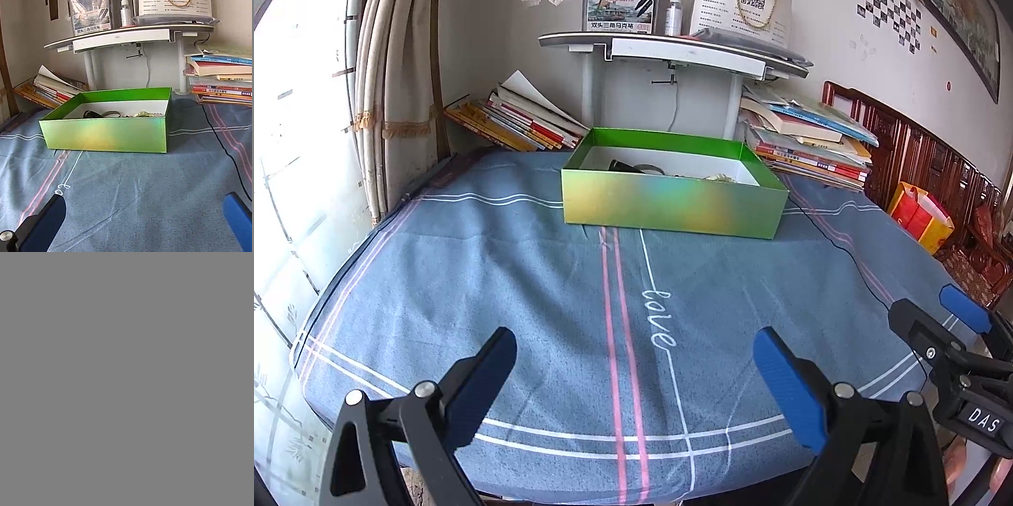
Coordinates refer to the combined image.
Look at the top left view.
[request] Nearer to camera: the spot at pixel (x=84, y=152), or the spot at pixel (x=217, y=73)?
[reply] the spot at pixel (x=84, y=152)
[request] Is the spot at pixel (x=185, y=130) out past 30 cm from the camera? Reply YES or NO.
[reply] YES
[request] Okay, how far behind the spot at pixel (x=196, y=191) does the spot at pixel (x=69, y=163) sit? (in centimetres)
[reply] 11.6 cm
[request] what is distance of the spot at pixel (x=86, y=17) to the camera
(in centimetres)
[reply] 53.6 cm
